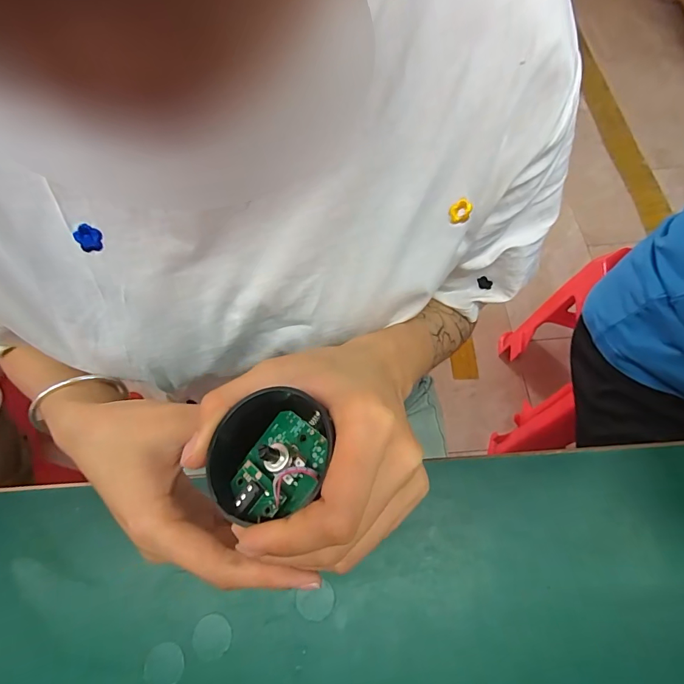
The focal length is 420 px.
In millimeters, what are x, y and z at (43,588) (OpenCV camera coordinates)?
(-244, 201, 337)

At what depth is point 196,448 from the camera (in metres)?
0.170

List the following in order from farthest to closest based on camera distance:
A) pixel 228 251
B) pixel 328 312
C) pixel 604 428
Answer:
pixel 604 428 → pixel 328 312 → pixel 228 251

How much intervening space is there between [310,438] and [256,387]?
3.3cm

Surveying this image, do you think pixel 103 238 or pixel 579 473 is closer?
pixel 103 238

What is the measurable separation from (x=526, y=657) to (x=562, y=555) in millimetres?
78

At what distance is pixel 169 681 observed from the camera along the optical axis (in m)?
0.304

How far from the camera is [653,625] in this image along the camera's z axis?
1.015 feet

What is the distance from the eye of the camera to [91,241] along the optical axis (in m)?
0.210

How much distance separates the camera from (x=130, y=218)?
20.6 centimetres

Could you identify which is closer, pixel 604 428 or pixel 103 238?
pixel 103 238

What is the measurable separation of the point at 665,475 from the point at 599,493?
0.205ft

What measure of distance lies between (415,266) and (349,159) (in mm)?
72

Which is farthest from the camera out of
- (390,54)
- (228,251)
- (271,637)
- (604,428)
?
(604,428)

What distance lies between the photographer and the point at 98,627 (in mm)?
322

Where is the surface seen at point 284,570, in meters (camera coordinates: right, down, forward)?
(-0.024, 0.096, 0.175)

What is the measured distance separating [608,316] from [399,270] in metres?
0.468

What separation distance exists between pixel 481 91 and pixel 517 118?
0.081ft

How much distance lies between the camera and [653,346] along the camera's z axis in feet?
1.729

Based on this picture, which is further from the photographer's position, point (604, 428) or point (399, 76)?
point (604, 428)

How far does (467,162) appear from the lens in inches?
8.81

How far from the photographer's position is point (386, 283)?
0.249 m

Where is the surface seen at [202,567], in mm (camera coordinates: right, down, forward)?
(-59, 96, 176)
